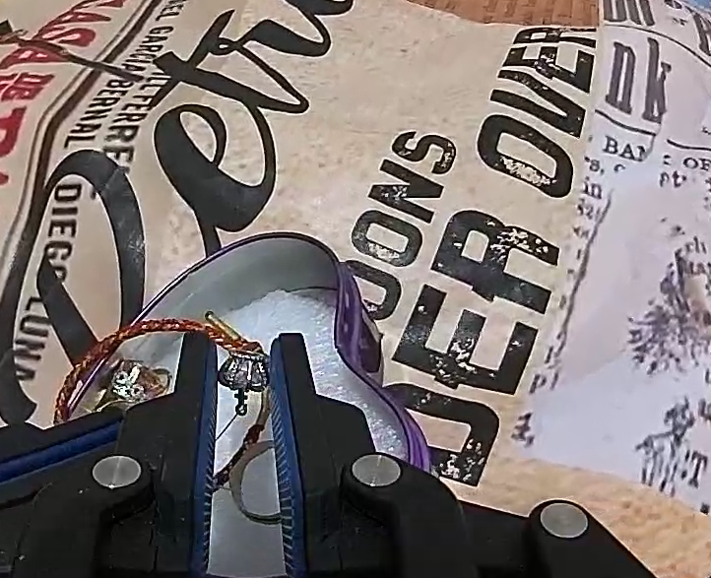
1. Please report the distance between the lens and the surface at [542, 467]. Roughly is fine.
6 in, roughly.
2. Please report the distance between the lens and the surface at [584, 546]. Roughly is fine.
3 in, roughly.
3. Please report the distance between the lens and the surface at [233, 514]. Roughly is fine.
5 in, roughly.
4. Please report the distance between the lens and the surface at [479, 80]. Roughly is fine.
9 in, roughly.
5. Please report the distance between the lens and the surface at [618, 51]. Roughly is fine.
10 in, roughly.
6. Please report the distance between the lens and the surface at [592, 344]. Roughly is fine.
7 in, roughly.
